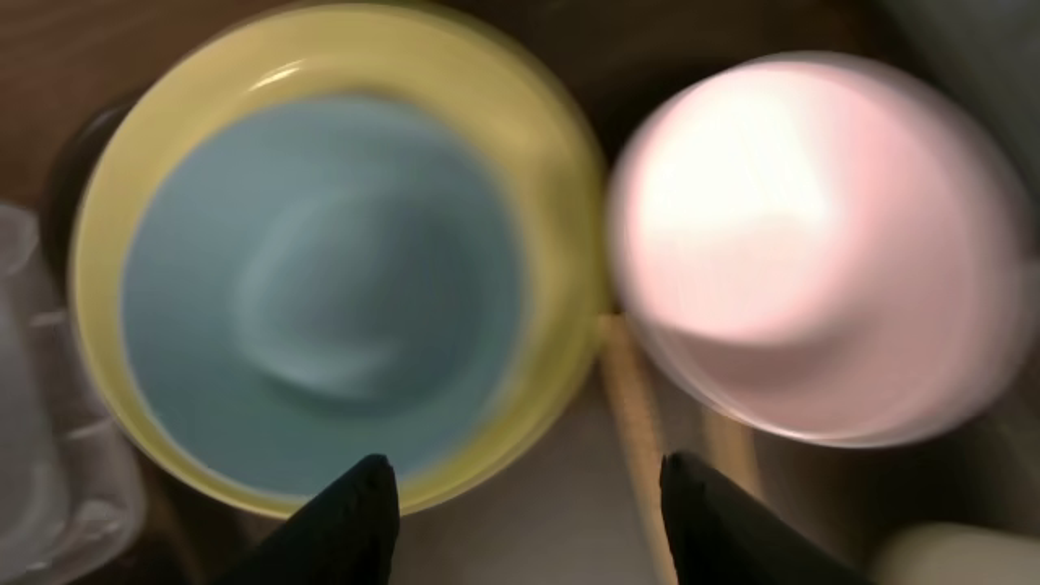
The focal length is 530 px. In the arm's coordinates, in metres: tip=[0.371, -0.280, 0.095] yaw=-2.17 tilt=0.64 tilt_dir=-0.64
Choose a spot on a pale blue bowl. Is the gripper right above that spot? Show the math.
Pale blue bowl: at (327, 299)
Spot straight below the gripper: (512, 438)
Offset right in the picture ≈ -0.071 m
Offset up in the picture ≈ 0.049 m
Picture right, in the arm's axes = (cos(yaw), sin(yaw)) = (cos(-2.17), sin(-2.17)) = (-0.564, -0.826)
Picture up, in the arm's axes = (-sin(yaw), cos(yaw)) = (0.826, -0.564)
Move = offset right · picture right + offset up · picture up = -0.071 · (-0.564, -0.826) + 0.049 · (0.826, -0.564) = (0.081, 0.031) m
New position = tip + move = (0.371, -0.280) + (0.081, 0.031) = (0.452, -0.249) m
Distance to move = √(0.081² + 0.031²) = 0.087 m
Lined up (within 0.02 m)? 0.087 ≥ 0.02, so no
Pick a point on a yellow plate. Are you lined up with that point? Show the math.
Yellow plate: at (413, 54)
Spot straight below the gripper: (512, 438)
Offset right in the picture ≈ -0.039 m
Offset up in the picture ≈ 0.139 m
Picture right, in the arm's axes = (cos(yaw), sin(yaw)) = (cos(-2.17), sin(-2.17)) = (-0.564, -0.826)
Picture up, in the arm's axes = (-sin(yaw), cos(yaw)) = (0.826, -0.564)
Move = offset right · picture right + offset up · picture up = -0.039 · (-0.564, -0.826) + 0.139 · (0.826, -0.564) = (0.137, -0.046) m
New position = tip + move = (0.371, -0.280) + (0.137, -0.046) = (0.508, -0.326) m
Distance to move = √(0.137² + (-0.046)²) = 0.145 m
Lined up (within 0.02 m)? 0.145 ≥ 0.02, so no
